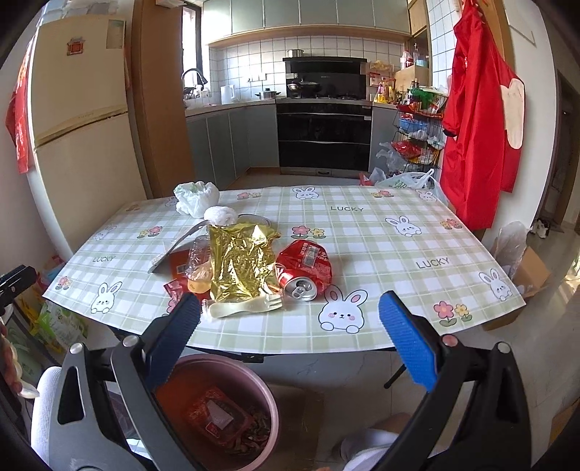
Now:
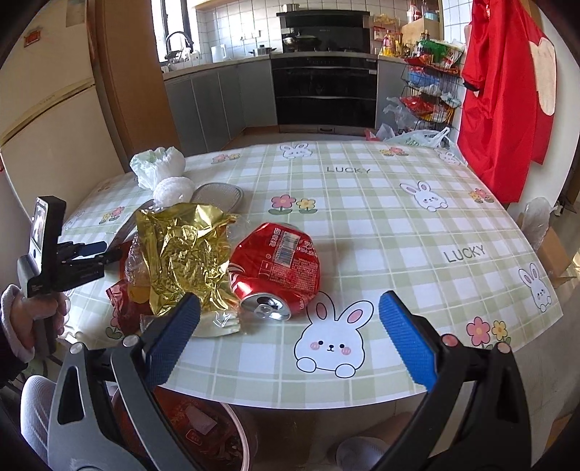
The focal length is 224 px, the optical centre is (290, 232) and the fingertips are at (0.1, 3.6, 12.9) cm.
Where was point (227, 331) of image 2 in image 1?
[273, 307]
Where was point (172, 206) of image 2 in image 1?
[233, 225]
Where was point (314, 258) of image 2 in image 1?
[328, 263]
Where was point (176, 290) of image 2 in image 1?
[233, 282]
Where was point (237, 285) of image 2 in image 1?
[282, 276]
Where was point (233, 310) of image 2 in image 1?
[277, 294]
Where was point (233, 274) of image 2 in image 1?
[280, 269]
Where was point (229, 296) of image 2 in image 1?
[273, 285]
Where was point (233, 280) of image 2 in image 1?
[280, 273]
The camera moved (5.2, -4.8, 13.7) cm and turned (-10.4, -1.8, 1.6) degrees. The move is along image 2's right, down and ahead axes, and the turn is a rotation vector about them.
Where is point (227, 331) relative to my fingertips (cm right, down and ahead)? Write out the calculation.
Same point in image 1: (273, 307)
Lens distortion: too large to triangulate
Estimated depth ≈ 20.9 cm
Right of the camera ≈ -6.6 cm
Down from the camera ≈ 10.2 cm
Offset = (right, down, depth) - fingertips = (-6.6, 10.2, 20.9) - (0.1, 3.6, 12.9) = (-6.7, 6.6, 8.0) cm
Between the fingers? no
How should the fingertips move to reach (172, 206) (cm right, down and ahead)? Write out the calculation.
Same point in image 1: (233, 225)
Lens distortion: too large to triangulate
Estimated depth ≈ 21.3 cm
Right of the camera ≈ -12.5 cm
Down from the camera ≈ -2.8 cm
Offset = (right, down, depth) - fingertips = (-12.5, -2.8, 21.3) - (0.1, 3.6, 12.9) = (-12.6, -6.4, 8.4) cm
Between the fingers? no
